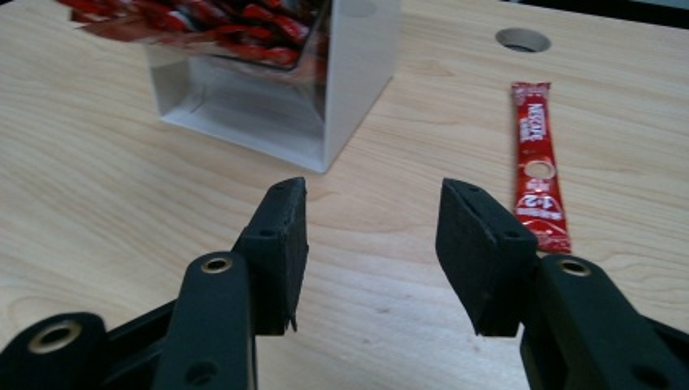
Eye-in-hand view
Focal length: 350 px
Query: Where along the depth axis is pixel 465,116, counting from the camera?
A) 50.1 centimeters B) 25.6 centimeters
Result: B) 25.6 centimeters
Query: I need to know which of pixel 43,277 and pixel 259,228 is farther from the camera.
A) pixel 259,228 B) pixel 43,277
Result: B) pixel 43,277
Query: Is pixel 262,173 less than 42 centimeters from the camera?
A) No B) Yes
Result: B) Yes
